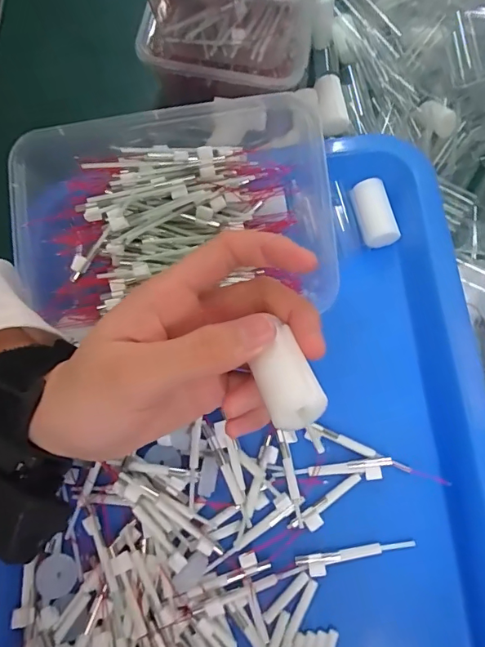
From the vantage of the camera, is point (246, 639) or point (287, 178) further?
point (287, 178)

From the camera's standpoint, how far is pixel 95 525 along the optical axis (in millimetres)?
250

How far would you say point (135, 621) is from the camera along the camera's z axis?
23.6 cm

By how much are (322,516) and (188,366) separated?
131 millimetres

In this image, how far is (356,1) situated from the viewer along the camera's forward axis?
415 millimetres

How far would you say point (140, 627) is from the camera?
9.24 inches

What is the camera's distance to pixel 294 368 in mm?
176

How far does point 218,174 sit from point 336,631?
24.9cm

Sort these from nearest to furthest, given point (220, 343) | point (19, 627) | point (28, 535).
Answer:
point (220, 343)
point (28, 535)
point (19, 627)

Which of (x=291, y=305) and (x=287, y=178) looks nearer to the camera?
(x=291, y=305)

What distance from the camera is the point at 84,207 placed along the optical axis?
0.882 feet

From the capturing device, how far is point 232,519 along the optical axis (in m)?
0.257

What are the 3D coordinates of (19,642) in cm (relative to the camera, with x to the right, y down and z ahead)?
(-11.0, 15.7, 23.2)

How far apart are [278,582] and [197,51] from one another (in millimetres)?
338

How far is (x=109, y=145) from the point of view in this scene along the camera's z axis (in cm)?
26.5

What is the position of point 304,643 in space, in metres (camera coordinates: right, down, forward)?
(0.031, 0.160, 0.234)

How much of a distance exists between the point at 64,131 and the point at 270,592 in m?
0.269

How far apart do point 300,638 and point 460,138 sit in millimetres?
352

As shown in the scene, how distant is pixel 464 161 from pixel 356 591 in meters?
0.319

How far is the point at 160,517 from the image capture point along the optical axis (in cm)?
25.2

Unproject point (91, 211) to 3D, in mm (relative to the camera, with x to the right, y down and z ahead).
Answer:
(-85, -63, 264)

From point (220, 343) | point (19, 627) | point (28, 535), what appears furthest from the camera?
point (19, 627)
